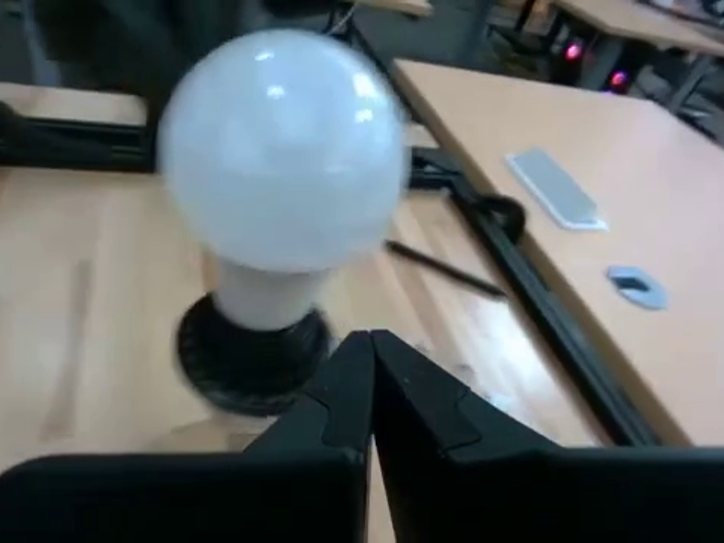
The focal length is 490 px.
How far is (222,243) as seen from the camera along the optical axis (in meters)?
0.106

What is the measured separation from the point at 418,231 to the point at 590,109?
0.702m

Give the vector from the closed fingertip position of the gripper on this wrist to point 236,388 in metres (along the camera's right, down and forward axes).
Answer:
(-0.044, 0.019, 0.041)

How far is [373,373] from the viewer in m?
0.083

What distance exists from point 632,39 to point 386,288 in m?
2.657

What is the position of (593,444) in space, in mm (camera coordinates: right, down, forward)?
(195, 146, 424)

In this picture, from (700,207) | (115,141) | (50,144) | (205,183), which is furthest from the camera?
(700,207)

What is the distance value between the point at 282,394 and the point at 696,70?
11.245ft

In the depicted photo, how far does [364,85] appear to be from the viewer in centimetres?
10.4

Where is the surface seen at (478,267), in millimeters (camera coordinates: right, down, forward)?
(130, -4, 559)

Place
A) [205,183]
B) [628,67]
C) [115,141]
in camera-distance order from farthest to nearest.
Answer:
[628,67] → [115,141] → [205,183]

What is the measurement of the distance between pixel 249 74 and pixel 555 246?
589 millimetres

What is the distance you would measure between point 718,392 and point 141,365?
0.544 m

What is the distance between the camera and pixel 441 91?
91.6cm

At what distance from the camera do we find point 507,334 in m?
0.494

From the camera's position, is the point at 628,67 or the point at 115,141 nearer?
the point at 115,141

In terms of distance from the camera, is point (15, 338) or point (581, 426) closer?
point (15, 338)

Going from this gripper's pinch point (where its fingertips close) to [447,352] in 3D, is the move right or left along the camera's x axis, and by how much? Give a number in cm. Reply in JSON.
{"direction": "right", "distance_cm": 7.2}

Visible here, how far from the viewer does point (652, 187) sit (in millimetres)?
841

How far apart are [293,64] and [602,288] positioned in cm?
57.1

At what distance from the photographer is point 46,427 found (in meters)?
0.309

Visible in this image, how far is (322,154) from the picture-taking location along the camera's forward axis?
3.86 inches

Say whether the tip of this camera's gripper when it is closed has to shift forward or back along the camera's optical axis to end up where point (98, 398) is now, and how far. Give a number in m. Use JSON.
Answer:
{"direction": "forward", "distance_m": 0.223}

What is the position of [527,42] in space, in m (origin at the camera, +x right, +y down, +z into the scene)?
(1.174, -1.629, 3.533)

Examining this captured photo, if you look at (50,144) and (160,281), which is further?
(50,144)

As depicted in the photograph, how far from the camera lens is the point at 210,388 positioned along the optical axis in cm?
15.2

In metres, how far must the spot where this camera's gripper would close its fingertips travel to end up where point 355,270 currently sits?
0.394
